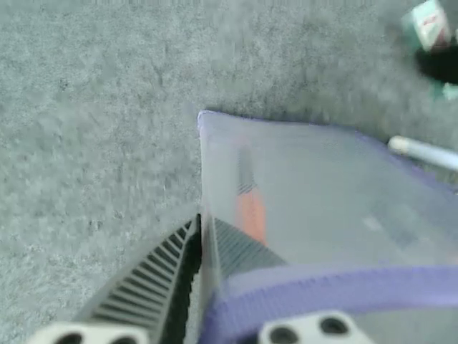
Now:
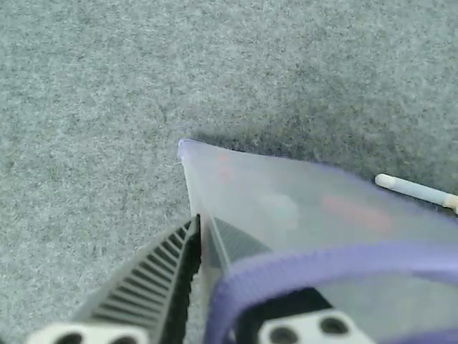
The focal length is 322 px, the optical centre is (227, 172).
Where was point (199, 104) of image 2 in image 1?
[198, 64]
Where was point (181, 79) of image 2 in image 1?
[177, 36]
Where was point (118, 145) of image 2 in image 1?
[111, 111]
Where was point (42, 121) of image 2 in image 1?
[28, 87]
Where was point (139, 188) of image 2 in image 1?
[135, 158]
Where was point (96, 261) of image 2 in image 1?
[92, 236]
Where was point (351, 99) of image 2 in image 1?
[364, 55]
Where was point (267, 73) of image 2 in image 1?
[271, 28]
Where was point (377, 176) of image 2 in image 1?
[391, 139]
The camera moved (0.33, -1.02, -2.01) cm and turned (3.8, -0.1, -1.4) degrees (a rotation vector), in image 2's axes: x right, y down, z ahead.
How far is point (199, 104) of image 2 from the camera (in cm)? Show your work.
Same point in image 1: (198, 64)
Lens distortion: small
With the camera's turn undone = (198, 64) rotated by (-3.8, 0.1, 1.4) degrees = (201, 87)
Disparity in y = 87 - 104 = -17 px
Pixels from centre = 87 - 172 = -85 px
Depth = (focal length × move down - pixels from centre × move ahead) / disparity = (322 × (-1.02) - (-85) × (-2.01)) / (-17) = (-328.44 - 170.85) / (-17) = -499.29 / (-17) = 29.4 cm
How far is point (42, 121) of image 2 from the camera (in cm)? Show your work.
Same point in image 1: (28, 87)
Lens distortion: small
With the camera's turn undone = (28, 87) rotated by (-3.8, 0.1, 1.4) degrees = (34, 105)
Disparity in y = 105 - 121 = -16 px
Pixels from centre = 105 - 172 = -67 px
Depth = (focal length × move down - pixels from centre × move ahead) / disparity = (322 × (-1.02) - (-67) × (-2.01)) / (-16) = (-328.44 - 134.67) / (-16) = -463.11 / (-16) = 28.9 cm
